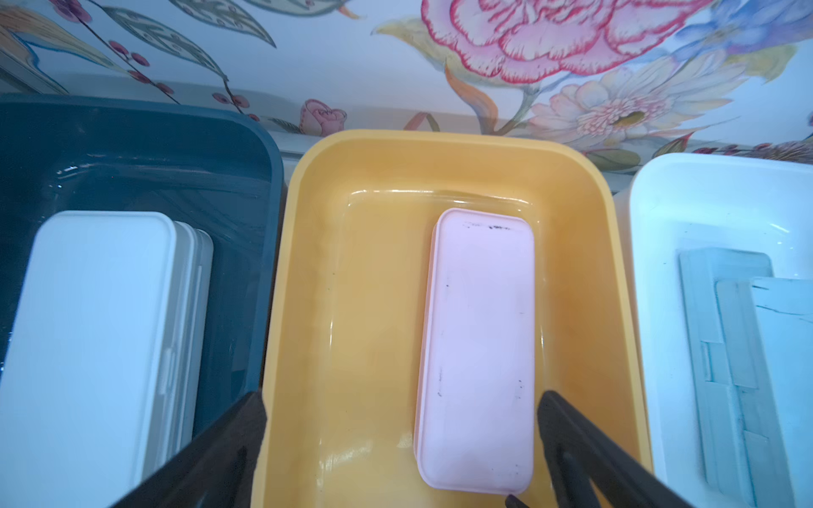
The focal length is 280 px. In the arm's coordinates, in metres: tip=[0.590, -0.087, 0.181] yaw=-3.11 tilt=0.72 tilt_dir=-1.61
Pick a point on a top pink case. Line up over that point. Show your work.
Top pink case: at (475, 379)
Going straight down, the gripper lands at: (391, 357)
Offset right in the image ≈ 0.066 m
Offset up in the image ≈ -0.013 m
Image right, in the arm's axes = (cos(yaw), sin(yaw)) = (cos(-3.11), sin(-3.11)) = (-1.000, -0.032)
Image up, in the arm's axes = (-sin(yaw), cos(yaw)) = (0.032, -1.000)
Move = offset right × image right + offset up × image up = 0.066 × (-1.000, -0.032) + (-0.013) × (0.032, -1.000) = (-0.066, 0.011) m
Goal = tip + move = (0.590, -0.087) + (-0.066, 0.011) = (0.524, -0.076) m
Length of the move = √((-0.066)² + 0.011²) = 0.067 m
Lined up before the move (within 0.02 m)? 0.067 ≥ 0.02, so no
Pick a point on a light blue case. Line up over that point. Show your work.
Light blue case: at (707, 265)
Going straight down, the gripper lands at: (391, 357)
Offset right in the image ≈ 0.291 m
Offset up in the image ≈ 0.075 m
Image right, in the arm's axes = (cos(yaw), sin(yaw)) = (cos(-3.11), sin(-3.11)) = (-1.000, -0.032)
Image up, in the arm's axes = (-sin(yaw), cos(yaw)) = (0.032, -1.000)
Move = offset right × image right + offset up × image up = 0.291 × (-1.000, -0.032) + 0.075 × (0.032, -1.000) = (-0.289, -0.084) m
Goal = tip + move = (0.590, -0.087) + (-0.289, -0.084) = (0.301, -0.171) m
Length of the move = √((-0.289)² + (-0.084)²) = 0.301 m
Lined up before the move (within 0.02 m)? 0.301 ≥ 0.02, so no
